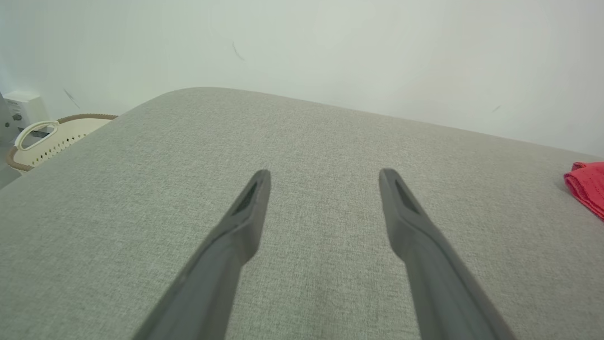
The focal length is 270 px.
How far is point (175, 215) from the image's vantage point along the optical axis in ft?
0.685

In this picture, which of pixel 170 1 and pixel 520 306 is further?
pixel 170 1

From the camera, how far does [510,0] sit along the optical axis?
1.443 feet

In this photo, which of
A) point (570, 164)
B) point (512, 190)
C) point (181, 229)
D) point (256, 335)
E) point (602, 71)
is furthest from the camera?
point (602, 71)

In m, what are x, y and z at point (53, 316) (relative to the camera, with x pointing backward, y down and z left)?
(-0.152, 0.082, 0.139)

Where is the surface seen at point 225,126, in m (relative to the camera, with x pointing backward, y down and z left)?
(-0.324, -0.051, 0.089)

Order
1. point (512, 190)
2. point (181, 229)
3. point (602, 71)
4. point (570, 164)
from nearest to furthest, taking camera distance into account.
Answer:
1. point (181, 229)
2. point (512, 190)
3. point (570, 164)
4. point (602, 71)

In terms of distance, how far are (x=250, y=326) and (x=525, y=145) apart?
17.72 inches

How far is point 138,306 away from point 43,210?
0.127 meters

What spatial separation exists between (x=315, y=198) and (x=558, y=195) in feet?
0.869

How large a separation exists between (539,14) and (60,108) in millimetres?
1097

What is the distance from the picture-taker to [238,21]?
0.542m

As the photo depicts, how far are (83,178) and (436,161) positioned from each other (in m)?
0.344

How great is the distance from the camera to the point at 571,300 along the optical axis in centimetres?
16.7

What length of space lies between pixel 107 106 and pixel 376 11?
665mm

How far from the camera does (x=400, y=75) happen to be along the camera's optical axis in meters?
0.540

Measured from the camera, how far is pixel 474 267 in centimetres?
18.4

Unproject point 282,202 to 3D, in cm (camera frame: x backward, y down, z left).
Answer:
(-22.4, 2.7, 1.6)

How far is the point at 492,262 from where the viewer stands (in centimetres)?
18.8

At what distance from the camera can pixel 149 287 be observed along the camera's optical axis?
0.166 m

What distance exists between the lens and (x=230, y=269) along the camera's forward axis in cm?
7.4

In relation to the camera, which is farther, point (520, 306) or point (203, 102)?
point (203, 102)

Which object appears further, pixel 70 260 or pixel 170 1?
pixel 170 1
